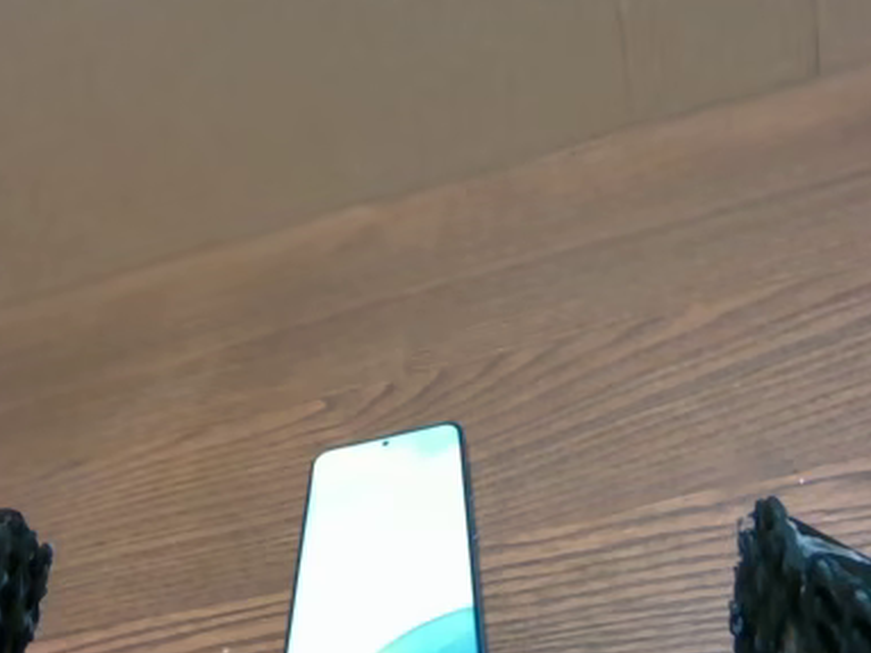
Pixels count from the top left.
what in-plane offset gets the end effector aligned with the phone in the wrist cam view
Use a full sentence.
For the TCP to aim directly at the phone, the required in-plane correction is 0.003 m left and 0.161 m down.
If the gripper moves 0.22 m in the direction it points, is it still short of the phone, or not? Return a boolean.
false
